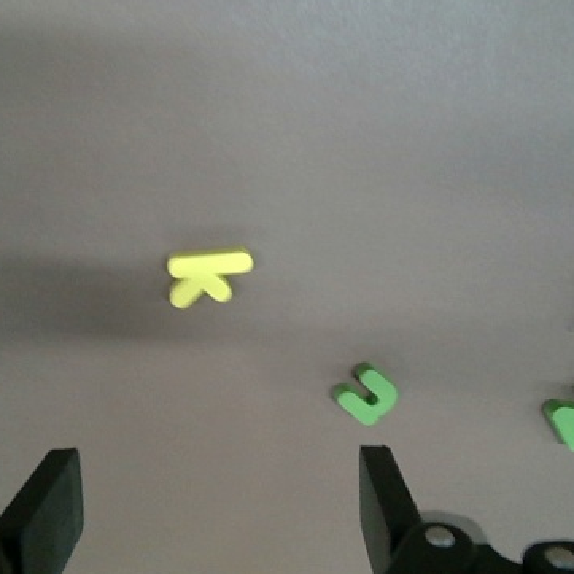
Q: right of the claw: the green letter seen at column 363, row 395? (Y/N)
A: Y
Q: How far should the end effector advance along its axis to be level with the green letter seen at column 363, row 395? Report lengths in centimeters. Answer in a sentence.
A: The green letter seen at column 363, row 395 is 12.3 cm ahead.
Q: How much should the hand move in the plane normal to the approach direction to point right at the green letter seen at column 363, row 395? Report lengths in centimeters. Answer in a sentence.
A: Move the gripper 6.0 cm to the right and 2.7 cm down.
